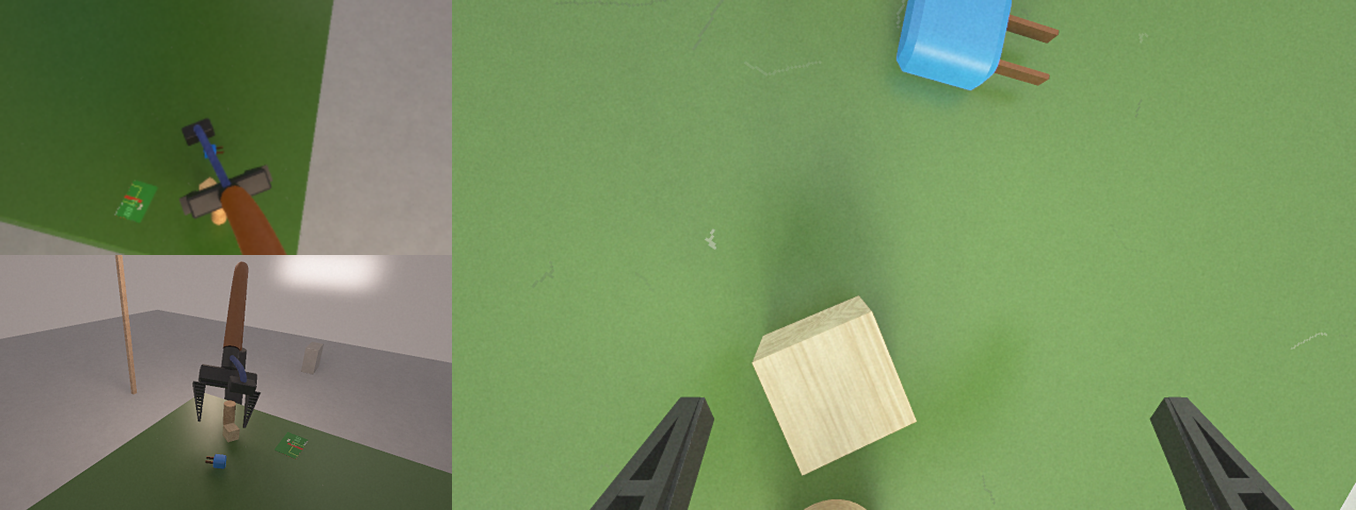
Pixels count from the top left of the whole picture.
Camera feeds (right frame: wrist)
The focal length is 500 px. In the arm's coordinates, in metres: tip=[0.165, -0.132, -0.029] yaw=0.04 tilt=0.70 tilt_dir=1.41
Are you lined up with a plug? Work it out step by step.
Plug: pixel (965, 42)
Going straight down, the gripper lands at: (906, 367)
Error right in the picture ≈ 0.010 m
Error up in the picture ≈ 0.090 m
Picture right, in the arm's axes = (cos(yaw), sin(yaw)) = (cos(0.04), sin(0.04)) = (0.999, 0.040)
Picture up, in the arm's axes = (-sin(yaw), cos(yaw)) = (-0.040, 0.999)
Move = error right × picture right + error up × picture up = 0.010 × (0.999, 0.040) + 0.090 × (-0.040, 0.999) = (0.006, 0.090) m
New position = tip + move = (0.165, -0.132) + (0.006, 0.090) = (0.171, -0.042) m
Distance to move = √(0.006² + 0.090²) = 0.090 m
Lined up (within 0.02 m)? 0.090 ≥ 0.02, so no
